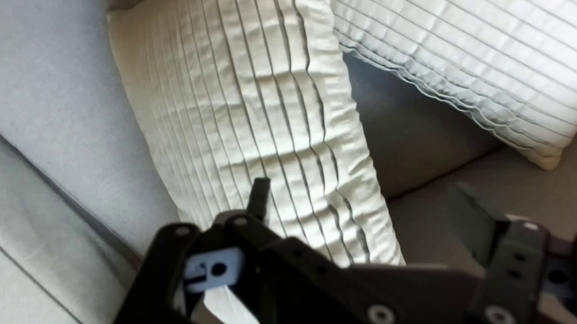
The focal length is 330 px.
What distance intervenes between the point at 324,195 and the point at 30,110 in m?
0.45

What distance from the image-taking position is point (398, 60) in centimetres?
30.3

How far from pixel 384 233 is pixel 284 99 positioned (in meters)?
0.13

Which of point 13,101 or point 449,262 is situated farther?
point 13,101

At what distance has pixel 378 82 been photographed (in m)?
0.41

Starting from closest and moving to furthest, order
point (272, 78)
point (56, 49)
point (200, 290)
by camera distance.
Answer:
point (200, 290) < point (272, 78) < point (56, 49)

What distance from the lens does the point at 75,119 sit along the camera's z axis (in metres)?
0.46

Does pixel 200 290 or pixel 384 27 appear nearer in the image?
pixel 200 290

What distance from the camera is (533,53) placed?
10.97 inches

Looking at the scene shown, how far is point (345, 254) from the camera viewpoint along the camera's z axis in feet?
0.79

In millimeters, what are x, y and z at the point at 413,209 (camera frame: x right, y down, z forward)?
(156, 61, 424)

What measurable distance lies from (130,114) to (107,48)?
8.7 cm

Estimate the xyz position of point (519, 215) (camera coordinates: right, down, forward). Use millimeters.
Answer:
(230, 54, 335)

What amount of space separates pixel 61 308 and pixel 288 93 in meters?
0.48

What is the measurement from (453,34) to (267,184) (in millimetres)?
226

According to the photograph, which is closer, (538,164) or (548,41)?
(548,41)

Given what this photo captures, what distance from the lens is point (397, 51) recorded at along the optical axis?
0.29m

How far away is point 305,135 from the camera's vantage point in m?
0.24

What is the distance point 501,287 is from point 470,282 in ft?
0.04

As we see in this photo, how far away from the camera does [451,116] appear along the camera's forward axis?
42.8 cm

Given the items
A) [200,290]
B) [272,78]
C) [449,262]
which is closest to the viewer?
[200,290]

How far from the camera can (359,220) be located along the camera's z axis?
24.4 centimetres

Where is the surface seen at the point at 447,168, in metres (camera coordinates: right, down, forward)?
(0.215, 0.009, 0.456)
